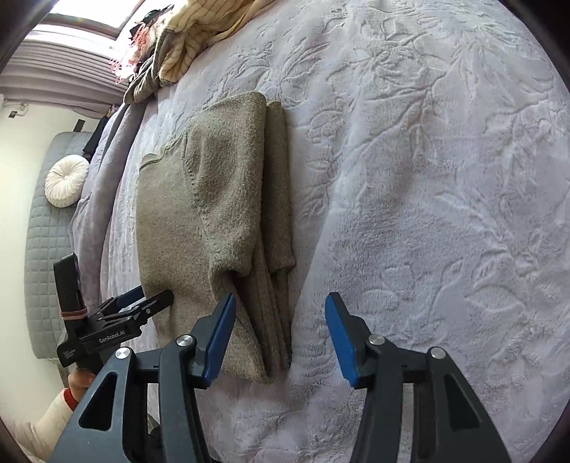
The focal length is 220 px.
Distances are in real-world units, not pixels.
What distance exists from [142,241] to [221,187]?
0.478ft

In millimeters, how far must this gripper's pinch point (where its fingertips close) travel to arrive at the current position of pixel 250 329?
44

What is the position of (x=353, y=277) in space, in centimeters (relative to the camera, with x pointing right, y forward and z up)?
(4.8, 13.7, -2.3)

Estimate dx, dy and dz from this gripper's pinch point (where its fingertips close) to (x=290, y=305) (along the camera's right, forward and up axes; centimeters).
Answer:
(0.6, 3.7, -1.2)

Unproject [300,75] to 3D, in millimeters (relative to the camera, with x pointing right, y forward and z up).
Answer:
(20, 174, 170)

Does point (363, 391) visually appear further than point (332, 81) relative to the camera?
No

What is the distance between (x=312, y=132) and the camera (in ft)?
0.540

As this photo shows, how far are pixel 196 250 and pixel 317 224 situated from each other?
114 millimetres

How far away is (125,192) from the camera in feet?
1.546

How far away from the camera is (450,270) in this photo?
101 millimetres

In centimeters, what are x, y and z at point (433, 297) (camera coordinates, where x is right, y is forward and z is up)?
(9.1, 10.5, -3.3)

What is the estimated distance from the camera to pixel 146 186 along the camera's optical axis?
26.1 cm

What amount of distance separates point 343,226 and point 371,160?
0.052 m

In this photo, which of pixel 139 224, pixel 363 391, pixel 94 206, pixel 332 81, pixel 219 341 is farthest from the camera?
pixel 94 206

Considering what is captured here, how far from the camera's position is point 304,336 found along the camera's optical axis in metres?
0.155

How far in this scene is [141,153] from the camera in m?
0.429

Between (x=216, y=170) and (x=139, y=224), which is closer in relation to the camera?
(x=216, y=170)

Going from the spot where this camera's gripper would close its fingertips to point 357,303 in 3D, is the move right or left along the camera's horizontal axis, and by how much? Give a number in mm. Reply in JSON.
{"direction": "right", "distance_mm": 49}

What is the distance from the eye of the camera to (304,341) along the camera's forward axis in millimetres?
154

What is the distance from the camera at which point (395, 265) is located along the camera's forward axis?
0.400ft

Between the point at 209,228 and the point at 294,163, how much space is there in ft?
0.297

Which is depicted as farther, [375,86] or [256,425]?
[256,425]

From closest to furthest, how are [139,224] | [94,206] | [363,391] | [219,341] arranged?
1. [219,341]
2. [363,391]
3. [139,224]
4. [94,206]

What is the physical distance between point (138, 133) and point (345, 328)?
697mm

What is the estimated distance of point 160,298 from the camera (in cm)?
20.6

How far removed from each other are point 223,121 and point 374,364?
219mm

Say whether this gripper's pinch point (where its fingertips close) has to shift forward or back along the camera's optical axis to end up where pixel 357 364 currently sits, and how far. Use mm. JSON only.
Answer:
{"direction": "back", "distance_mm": 62}
